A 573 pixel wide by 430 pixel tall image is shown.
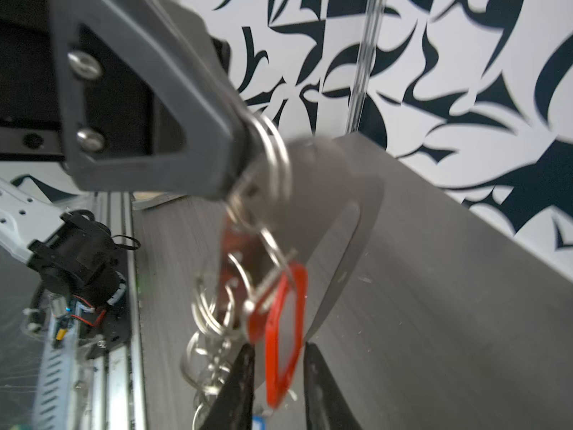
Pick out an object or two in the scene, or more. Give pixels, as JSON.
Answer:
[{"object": "flat silver plate", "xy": [323, 194]}, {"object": "red key tag", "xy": [286, 335]}]

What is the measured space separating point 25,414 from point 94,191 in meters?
0.417

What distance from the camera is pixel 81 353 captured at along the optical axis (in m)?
0.341

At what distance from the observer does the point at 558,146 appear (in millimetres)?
446

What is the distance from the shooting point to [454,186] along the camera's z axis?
2.050ft

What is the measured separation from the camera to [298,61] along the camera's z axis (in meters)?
0.659

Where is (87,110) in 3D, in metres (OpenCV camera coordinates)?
(-0.064, -0.032, 0.076)

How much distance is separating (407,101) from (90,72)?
0.761m

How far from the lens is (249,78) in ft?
2.049

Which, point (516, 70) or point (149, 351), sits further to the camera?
point (516, 70)

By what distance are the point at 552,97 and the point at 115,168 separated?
2.150 feet

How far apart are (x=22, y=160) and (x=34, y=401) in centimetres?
40.1

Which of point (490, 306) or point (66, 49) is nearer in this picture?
point (66, 49)

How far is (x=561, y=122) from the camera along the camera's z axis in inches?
17.13

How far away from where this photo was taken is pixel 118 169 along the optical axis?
78mm

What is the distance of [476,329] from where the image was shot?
0.383 m

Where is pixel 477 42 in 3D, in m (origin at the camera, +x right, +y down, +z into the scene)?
(0.387, -0.327, 0.503)

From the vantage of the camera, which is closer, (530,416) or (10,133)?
(10,133)
